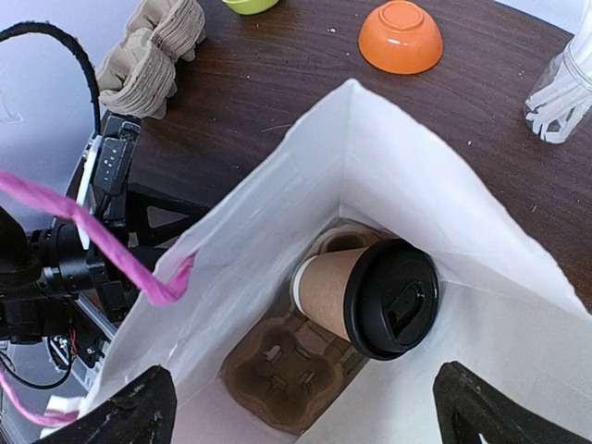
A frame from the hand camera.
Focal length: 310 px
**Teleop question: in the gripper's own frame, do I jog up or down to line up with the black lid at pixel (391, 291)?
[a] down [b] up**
a

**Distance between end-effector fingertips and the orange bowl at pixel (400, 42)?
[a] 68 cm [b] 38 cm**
b

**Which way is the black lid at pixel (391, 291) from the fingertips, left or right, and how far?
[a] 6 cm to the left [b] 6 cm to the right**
b

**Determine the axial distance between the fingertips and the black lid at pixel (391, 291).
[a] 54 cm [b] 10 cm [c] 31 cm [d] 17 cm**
b

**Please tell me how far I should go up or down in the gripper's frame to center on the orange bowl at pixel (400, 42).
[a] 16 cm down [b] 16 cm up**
b

